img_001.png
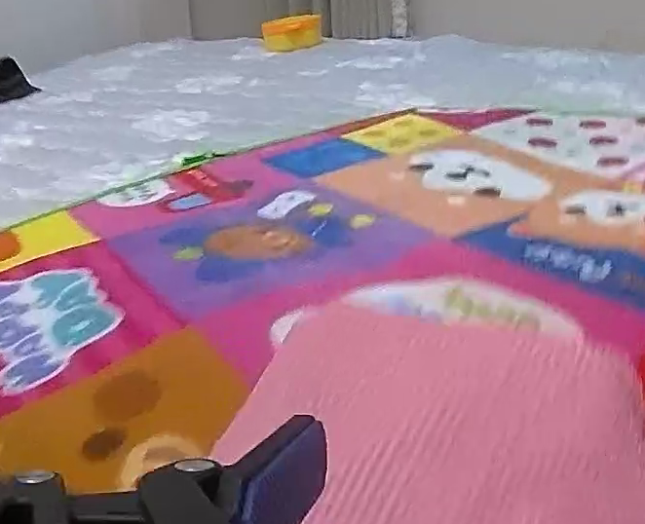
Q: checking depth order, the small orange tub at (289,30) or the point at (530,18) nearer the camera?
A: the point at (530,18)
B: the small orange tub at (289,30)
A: B
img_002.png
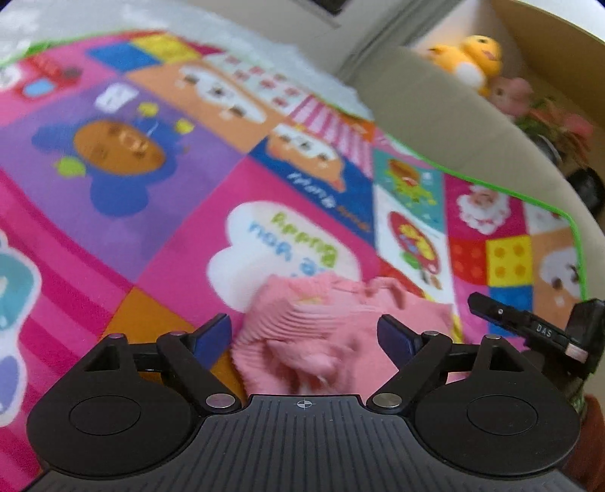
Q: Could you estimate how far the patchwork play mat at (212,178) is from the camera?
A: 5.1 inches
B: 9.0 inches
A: B
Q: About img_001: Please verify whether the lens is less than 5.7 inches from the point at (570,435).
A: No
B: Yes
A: A
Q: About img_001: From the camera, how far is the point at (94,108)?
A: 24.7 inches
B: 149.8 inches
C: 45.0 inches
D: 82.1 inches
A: C
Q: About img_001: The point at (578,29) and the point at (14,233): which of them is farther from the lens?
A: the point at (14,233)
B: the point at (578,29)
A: B
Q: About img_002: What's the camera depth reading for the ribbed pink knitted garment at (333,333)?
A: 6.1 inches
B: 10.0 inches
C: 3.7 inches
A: A
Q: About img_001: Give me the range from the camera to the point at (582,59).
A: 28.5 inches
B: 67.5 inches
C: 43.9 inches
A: C
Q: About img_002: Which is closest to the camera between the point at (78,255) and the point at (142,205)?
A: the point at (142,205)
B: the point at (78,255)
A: B
